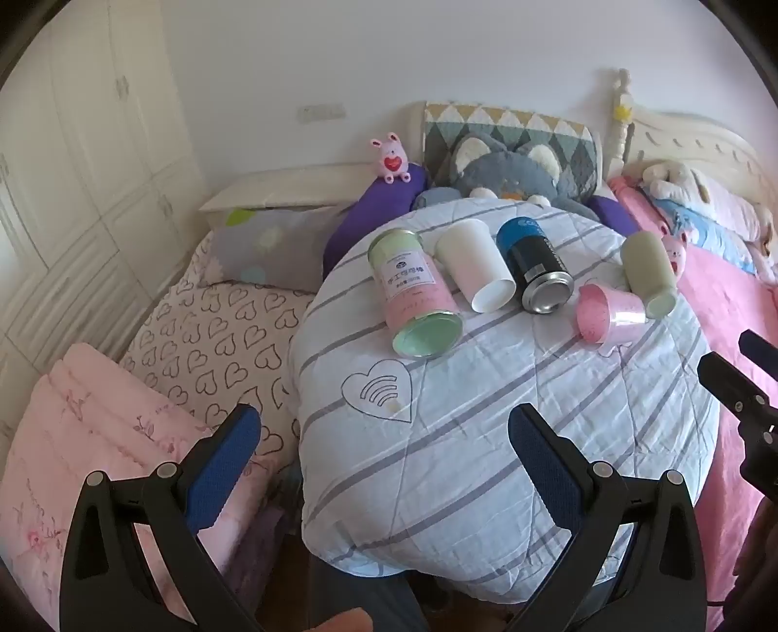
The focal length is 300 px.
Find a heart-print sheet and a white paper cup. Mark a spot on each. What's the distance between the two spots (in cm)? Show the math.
Heart-print sheet: pixel (212, 347), depth ≈ 87.7 cm
White paper cup: pixel (466, 249), depth ≈ 29.6 cm
Gap across the image ≈ 67.1 cm
Depth gap = 87.7 - 29.6 = 58.1 cm
Distance = √(gap across the image² + depth gap²) = √(67.1² + 58.1²) = 88.8 cm
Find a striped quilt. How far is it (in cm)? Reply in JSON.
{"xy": [414, 475], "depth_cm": 20.7}
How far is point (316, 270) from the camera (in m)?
0.956
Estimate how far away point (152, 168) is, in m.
1.154
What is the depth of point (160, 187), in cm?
124.9
